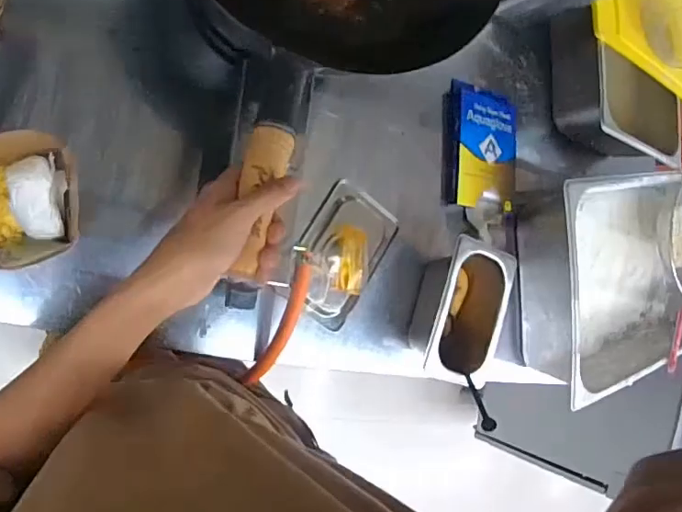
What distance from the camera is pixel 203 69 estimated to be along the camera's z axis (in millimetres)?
660

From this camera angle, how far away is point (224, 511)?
271mm

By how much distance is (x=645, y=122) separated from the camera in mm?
991

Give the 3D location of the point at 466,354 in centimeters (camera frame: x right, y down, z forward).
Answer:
(17.8, 13.5, 76.3)

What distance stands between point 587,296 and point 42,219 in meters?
0.87

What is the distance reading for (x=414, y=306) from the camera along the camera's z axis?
0.78 metres

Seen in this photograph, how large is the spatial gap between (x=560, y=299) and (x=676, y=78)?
1.590 feet

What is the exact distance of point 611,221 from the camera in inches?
38.51

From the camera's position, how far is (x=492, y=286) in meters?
0.74

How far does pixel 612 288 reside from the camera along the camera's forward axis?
972mm

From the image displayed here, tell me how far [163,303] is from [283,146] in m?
0.16

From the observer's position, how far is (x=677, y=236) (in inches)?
38.06

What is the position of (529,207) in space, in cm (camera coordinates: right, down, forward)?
(29.6, -7.2, 84.3)

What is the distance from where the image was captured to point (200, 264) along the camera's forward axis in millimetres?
414

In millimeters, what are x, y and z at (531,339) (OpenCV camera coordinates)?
(305, 131, 852)
